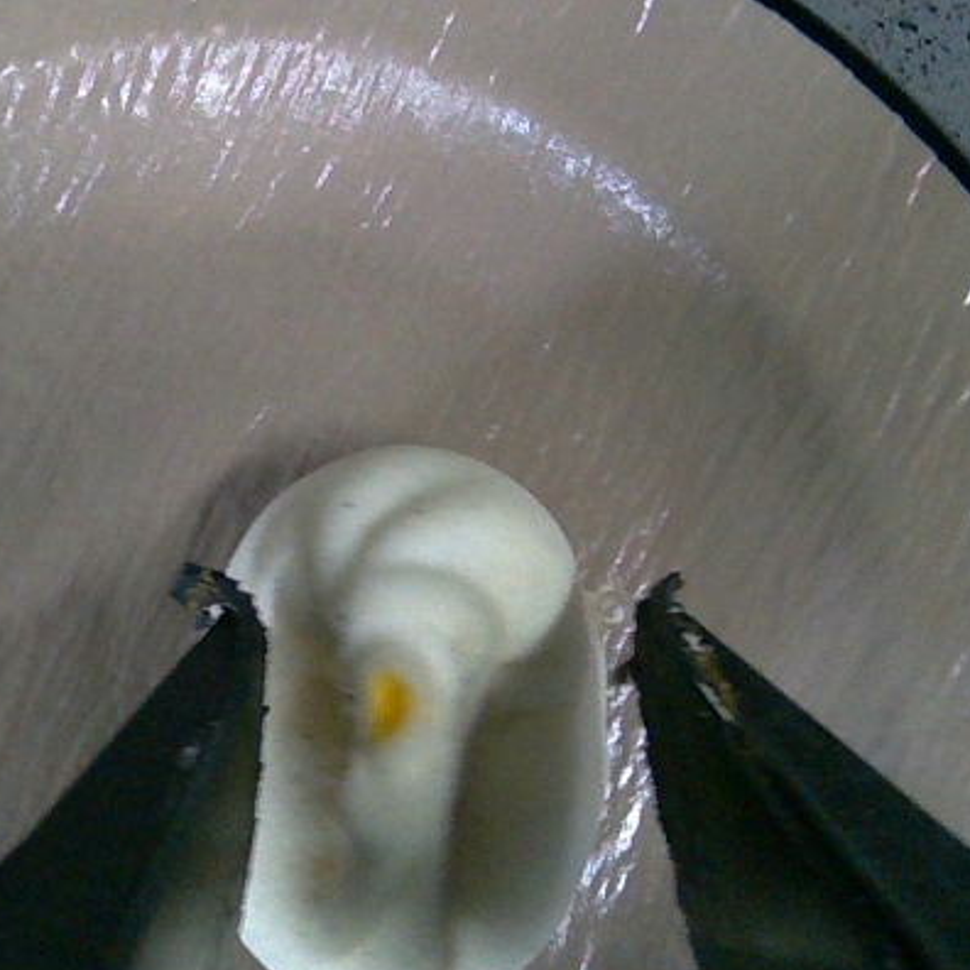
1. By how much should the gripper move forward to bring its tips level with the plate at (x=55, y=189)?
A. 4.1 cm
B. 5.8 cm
B
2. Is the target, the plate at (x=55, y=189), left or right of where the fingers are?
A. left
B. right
A
